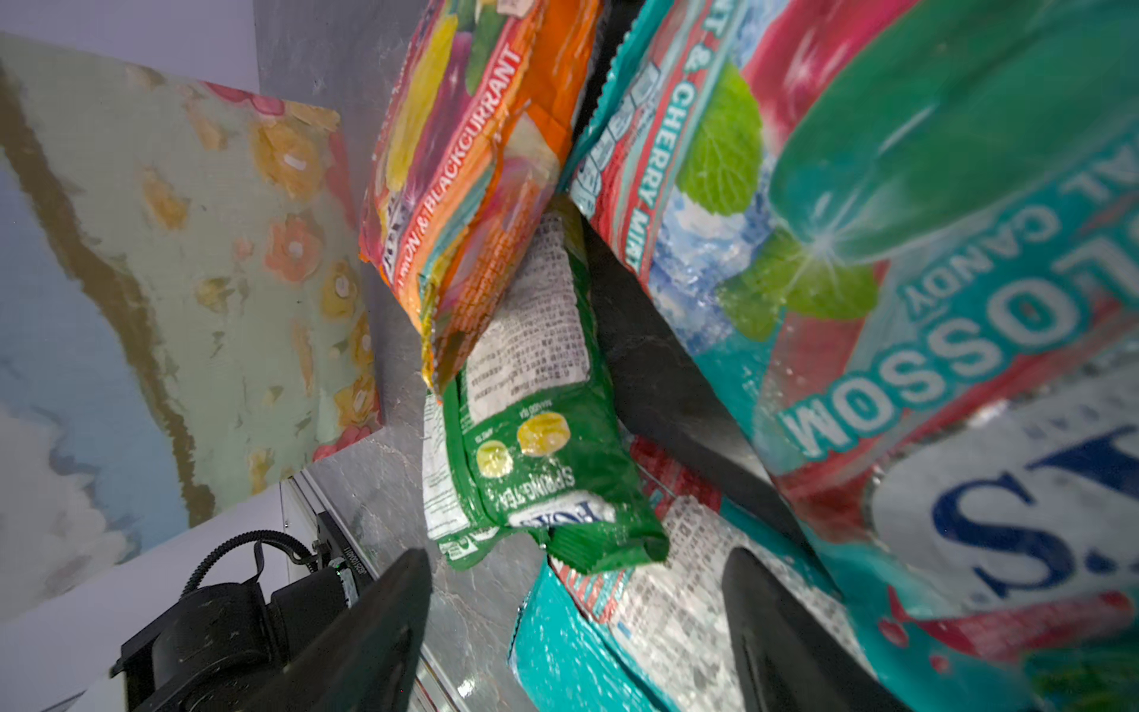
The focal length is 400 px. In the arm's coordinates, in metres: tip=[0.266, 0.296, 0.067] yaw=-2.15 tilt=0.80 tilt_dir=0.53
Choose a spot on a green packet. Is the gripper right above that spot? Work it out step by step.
Green packet: at (535, 432)
Where the gripper would land: (618, 540)
Gap right in the picture ~ -0.024 m
Gap up in the picture ~ 0.025 m
Picture right, in the arm's axes = (cos(yaw), sin(yaw)) = (cos(-2.15), sin(-2.15)) = (-0.547, -0.837)
Picture up, in the arm's axes = (-sin(yaw), cos(yaw)) = (0.837, -0.547)
Move = gap right * picture right + gap up * picture up = -0.024 * (-0.547, -0.837) + 0.025 * (0.837, -0.547) = (0.034, 0.006) m
New position = tip + move = (0.266, 0.296) + (0.034, 0.006) = (0.300, 0.302) m
Distance to move = sqrt(0.034**2 + 0.006**2) = 0.035 m
Lined up (within 0.02 m)? 0.035 >= 0.02, so no
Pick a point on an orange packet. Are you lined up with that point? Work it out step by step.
Orange packet: at (481, 184)
Where the gripper would land: (618, 540)
Gap right in the picture ~ -0.029 m
Gap up in the picture ~ 0.087 m
Picture right, in the arm's axes = (cos(yaw), sin(yaw)) = (cos(-2.15), sin(-2.15)) = (-0.547, -0.837)
Picture up, in the arm's axes = (-sin(yaw), cos(yaw)) = (0.837, -0.547)
Move = gap right * picture right + gap up * picture up = -0.029 * (-0.547, -0.837) + 0.087 * (0.837, -0.547) = (0.089, -0.023) m
New position = tip + move = (0.266, 0.296) + (0.089, -0.023) = (0.355, 0.273) m
Distance to move = sqrt(0.089**2 + (-0.023)**2) = 0.092 m
Lined up (within 0.02 m)? 0.092 >= 0.02, so no
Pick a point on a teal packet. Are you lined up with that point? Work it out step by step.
Teal packet: at (647, 616)
Where the gripper would land: (618, 540)
Gap right in the picture ~ 0.004 m
Gap up in the picture ~ -0.025 m
Picture right, in the arm's axes = (cos(yaw), sin(yaw)) = (cos(-2.15), sin(-2.15)) = (-0.547, -0.837)
Picture up, in the arm's axes = (-sin(yaw), cos(yaw)) = (0.837, -0.547)
Move = gap right * picture right + gap up * picture up = 0.004 * (-0.547, -0.837) + (-0.025) * (0.837, -0.547) = (-0.023, 0.010) m
New position = tip + move = (0.266, 0.296) + (-0.023, 0.010) = (0.243, 0.306) m
Distance to move = sqrt((-0.023)**2 + 0.010**2) = 0.025 m
Lined up (within 0.02 m)? 0.025 >= 0.02, so no
